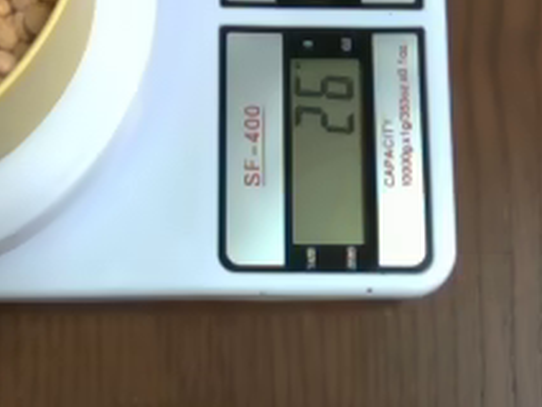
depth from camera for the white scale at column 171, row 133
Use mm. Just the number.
223
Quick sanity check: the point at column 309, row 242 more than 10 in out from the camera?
Nope.
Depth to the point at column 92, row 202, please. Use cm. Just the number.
21.7
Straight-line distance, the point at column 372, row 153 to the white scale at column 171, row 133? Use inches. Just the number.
2.1
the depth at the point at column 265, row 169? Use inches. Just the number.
8.7
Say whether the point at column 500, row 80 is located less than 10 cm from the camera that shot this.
Nope.
